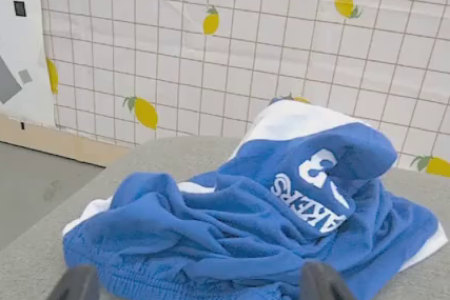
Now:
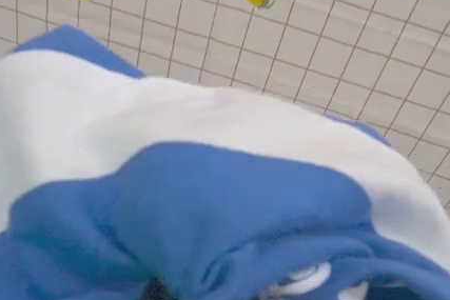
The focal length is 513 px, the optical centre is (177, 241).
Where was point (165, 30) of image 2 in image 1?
[274, 49]
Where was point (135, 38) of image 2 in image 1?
[249, 60]
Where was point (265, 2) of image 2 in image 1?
[354, 13]
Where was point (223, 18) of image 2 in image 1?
[321, 31]
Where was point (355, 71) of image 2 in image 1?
[439, 59]
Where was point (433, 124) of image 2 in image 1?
out of view
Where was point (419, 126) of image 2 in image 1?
out of view
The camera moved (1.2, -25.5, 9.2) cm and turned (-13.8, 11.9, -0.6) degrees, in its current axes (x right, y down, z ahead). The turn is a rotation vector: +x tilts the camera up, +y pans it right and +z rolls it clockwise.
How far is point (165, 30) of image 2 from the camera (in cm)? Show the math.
Same point in image 1: (274, 49)
Lens distortion: small
Corrected for the turn = (274, 49) rotated by (13.8, -11.9, 0.6) degrees = (174, -103)
Parallax in y = -103 − 30 = -133 px
Pixels from centre = -103 − 241 = -344 px
Depth = (focal length × move down − pixels from centre × move ahead) / parallax = (513 × (-25.5) − (-344) × 9.2) / (-133) = (-13081.5 − (-3164.8)) / (-133) = -9916.7 / (-133) = 74.6 cm
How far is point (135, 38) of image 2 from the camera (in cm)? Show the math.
Same point in image 1: (249, 60)
Lens distortion: small
Corrected for the turn = (249, 60) rotated by (13.8, -11.9, 0.6) degrees = (147, -93)
Parallax in y = -93 − 38 = -131 px
Pixels from centre = -93 − 241 = -334 px
Depth = (focal length × move down − pixels from centre × move ahead) / parallax = (513 × (-25.5) − (-334) × 9.2) / (-131) = (-13081.5 − (-3072.8)) / (-131) = -10008.7 / (-131) = 76.4 cm
